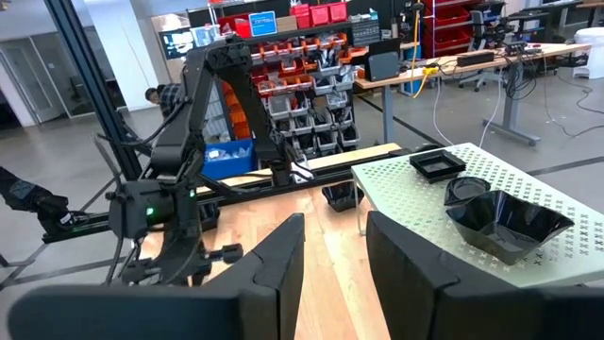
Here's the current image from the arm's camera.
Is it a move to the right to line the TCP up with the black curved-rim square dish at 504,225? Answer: yes
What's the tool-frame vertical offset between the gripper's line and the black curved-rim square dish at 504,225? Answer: Viewed through the wrist-mounted camera, the black curved-rim square dish at 504,225 is displaced vertically from the gripper's boresight by 0.127 m down.
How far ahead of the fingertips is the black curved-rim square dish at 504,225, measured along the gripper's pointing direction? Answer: The remaining forward travel before the fingers are even with the black curved-rim square dish at 504,225 is 0.213 m.
